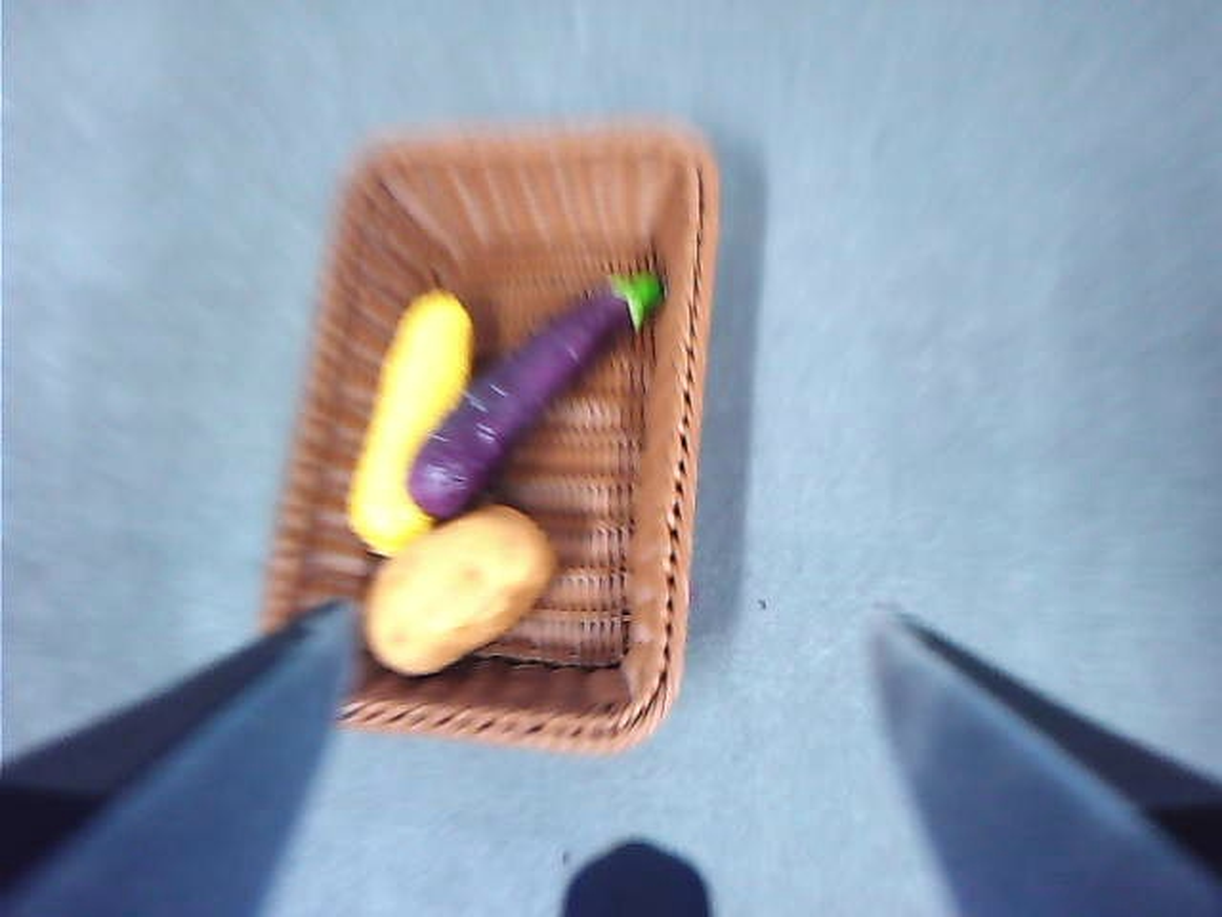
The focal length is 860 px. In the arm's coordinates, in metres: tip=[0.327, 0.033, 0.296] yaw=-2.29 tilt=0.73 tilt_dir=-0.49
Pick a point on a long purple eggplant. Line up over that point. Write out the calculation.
Long purple eggplant: at (512, 400)
Spot straight below the gripper: (738, 712)
Error right in the image: about -0.091 m
Error up in the image: about 0.129 m
Image right, in the arm's axes = (cos(yaw), sin(yaw)) = (cos(-2.29), sin(-2.29)) = (-0.659, -0.752)
Image up, in the arm's axes = (-sin(yaw), cos(yaw)) = (0.752, -0.659)
Move = error right * image right + error up * image up = -0.091 * (-0.659, -0.752) + 0.129 * (0.752, -0.659) = (0.157, -0.017) m
Goal = tip + move = (0.327, 0.033) + (0.157, -0.017) = (0.484, 0.016) m
Distance to move = sqrt(0.157^2 + (-0.017)^2) = 0.158 m
Lined up already (within 0.02 m)? 0.158 >= 0.02, so no
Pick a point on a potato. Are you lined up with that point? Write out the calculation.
Potato: at (461, 591)
Spot straight below the gripper: (738, 712)
Error right in the image: about -0.112 m
Error up in the image: about 0.046 m
Image right, in the arm's axes = (cos(yaw), sin(yaw)) = (cos(-2.29), sin(-2.29)) = (-0.659, -0.752)
Image up, in the arm's axes = (-sin(yaw), cos(yaw)) = (0.752, -0.659)
Move = error right * image right + error up * image up = -0.112 * (-0.659, -0.752) + 0.046 * (0.752, -0.659) = (0.108, 0.054) m
Goal = tip + move = (0.327, 0.033) + (0.108, 0.054) = (0.435, 0.087) m
Distance to move = sqrt(0.108^2 + 0.054^2) = 0.121 m
Lined up (within 0.02 m)? 0.121 >= 0.02, so no
